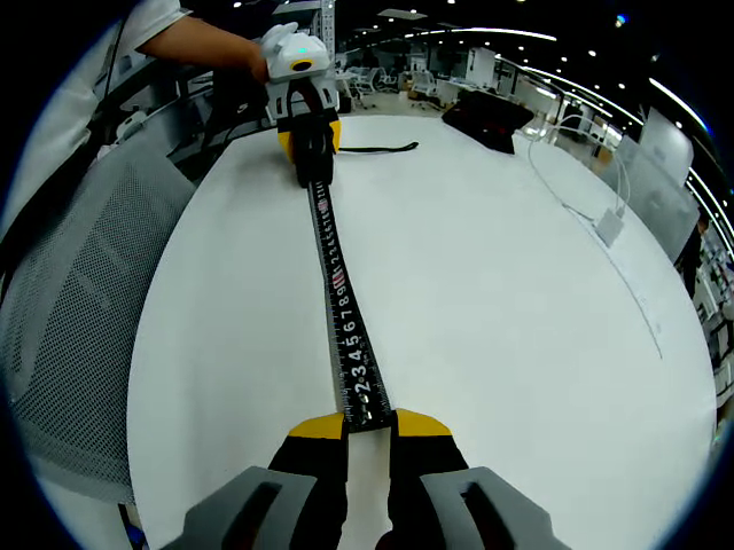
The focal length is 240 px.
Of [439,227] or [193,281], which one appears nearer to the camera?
[193,281]

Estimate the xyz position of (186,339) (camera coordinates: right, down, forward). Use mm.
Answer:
(-142, 37, 146)

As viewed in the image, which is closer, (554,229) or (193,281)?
(193,281)

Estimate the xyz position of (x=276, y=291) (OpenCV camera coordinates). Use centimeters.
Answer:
(-7.1, 0.0, 17.5)

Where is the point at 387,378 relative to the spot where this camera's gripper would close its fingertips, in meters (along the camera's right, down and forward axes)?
(0.006, -0.010, 0.014)

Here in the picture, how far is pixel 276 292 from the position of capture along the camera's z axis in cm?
17.4

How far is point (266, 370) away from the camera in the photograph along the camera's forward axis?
0.14 meters

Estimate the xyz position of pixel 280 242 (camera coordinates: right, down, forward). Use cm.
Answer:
(-8.1, -4.5, 20.7)

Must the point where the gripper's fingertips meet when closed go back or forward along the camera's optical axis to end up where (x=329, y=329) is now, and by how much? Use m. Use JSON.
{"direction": "forward", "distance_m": 0.031}

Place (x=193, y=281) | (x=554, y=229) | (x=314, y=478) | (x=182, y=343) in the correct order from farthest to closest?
1. (x=554, y=229)
2. (x=193, y=281)
3. (x=182, y=343)
4. (x=314, y=478)

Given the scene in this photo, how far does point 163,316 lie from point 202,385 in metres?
0.09

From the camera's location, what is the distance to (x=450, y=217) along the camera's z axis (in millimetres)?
235

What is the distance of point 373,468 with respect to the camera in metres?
0.11

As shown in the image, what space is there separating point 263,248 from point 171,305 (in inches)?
4.07

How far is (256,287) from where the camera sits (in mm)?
177

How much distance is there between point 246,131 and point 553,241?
111.8cm

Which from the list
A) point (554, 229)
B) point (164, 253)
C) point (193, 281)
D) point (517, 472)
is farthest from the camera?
point (554, 229)

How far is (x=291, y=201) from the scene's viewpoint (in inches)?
9.72

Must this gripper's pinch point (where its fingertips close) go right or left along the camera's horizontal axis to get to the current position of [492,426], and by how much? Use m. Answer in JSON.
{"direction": "right", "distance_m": 0.072}

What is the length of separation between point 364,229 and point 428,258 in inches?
2.53

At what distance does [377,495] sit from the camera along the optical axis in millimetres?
97

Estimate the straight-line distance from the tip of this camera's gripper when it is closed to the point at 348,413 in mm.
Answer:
19

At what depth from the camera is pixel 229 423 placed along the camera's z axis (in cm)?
11.6

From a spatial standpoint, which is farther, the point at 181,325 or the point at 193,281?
the point at 193,281

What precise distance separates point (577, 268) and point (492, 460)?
0.23 metres

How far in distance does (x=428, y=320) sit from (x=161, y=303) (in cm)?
23.5

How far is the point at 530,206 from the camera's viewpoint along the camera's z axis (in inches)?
10.45
